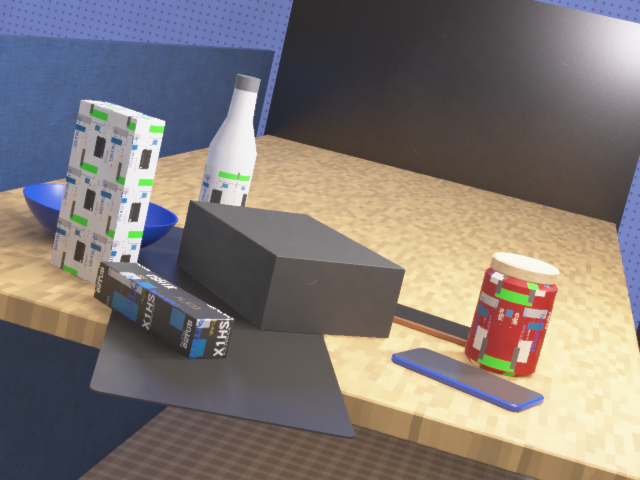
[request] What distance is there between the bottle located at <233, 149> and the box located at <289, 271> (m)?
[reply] 0.29
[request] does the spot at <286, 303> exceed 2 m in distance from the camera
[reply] No.
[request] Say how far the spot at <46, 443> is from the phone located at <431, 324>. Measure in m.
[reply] 0.99
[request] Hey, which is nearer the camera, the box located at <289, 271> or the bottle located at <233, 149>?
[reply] box
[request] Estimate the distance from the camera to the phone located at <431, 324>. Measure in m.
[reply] 1.39
